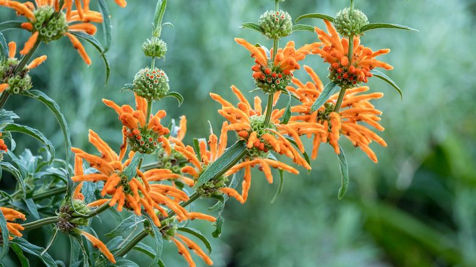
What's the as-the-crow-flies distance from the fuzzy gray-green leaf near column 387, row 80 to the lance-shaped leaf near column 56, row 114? around 28.2 centimetres
